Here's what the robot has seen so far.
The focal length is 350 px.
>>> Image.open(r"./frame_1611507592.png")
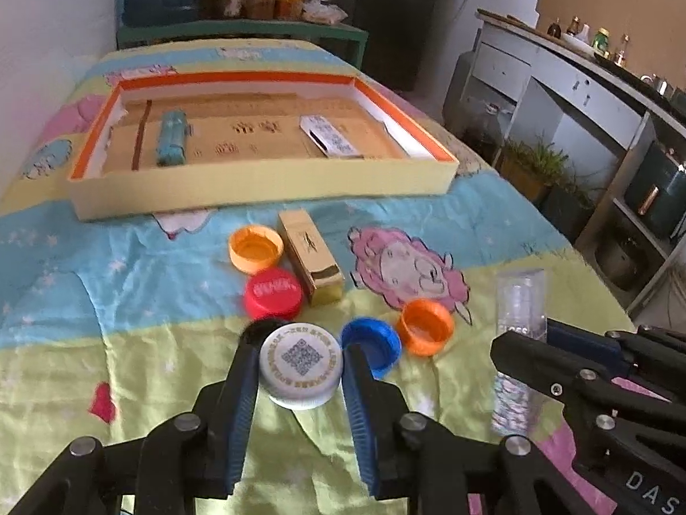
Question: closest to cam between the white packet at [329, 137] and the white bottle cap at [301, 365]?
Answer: The white bottle cap

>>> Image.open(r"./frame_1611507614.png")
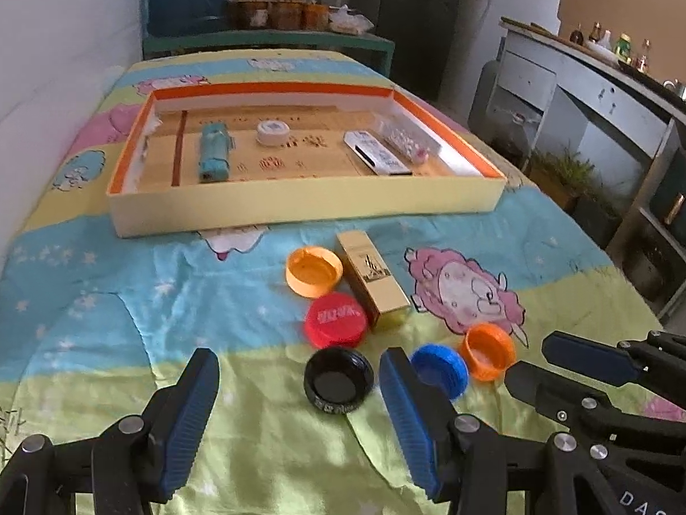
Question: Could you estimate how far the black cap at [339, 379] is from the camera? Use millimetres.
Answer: Approximately 148mm

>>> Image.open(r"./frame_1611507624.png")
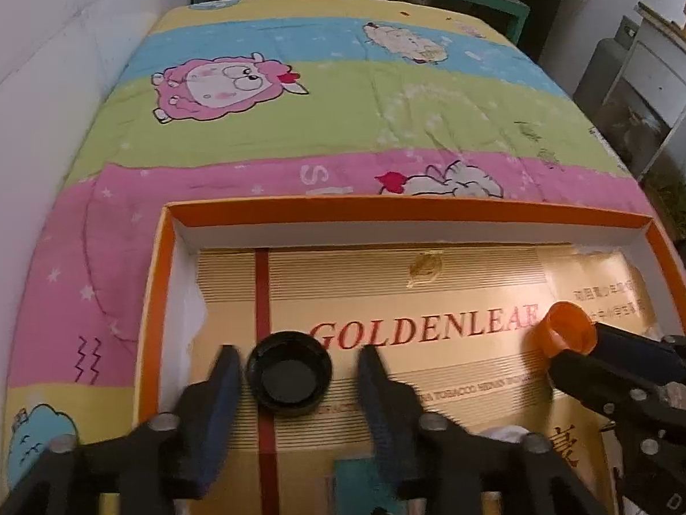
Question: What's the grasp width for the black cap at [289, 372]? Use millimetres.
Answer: Approximately 29mm

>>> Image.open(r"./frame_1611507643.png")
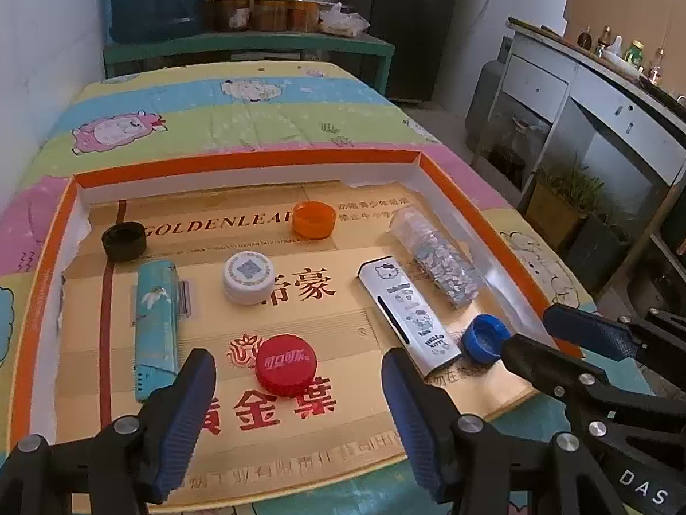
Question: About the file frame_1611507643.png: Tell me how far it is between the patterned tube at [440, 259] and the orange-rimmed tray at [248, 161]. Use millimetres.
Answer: Approximately 159mm

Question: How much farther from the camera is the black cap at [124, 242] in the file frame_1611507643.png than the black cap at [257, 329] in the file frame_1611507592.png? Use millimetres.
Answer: 43mm

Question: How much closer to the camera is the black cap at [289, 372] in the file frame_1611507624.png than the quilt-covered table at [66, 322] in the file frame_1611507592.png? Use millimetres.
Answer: 34mm

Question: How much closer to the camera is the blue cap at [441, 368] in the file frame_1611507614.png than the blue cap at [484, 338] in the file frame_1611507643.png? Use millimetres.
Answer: 37mm

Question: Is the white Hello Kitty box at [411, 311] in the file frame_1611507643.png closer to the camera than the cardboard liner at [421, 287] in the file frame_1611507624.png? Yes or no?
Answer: No

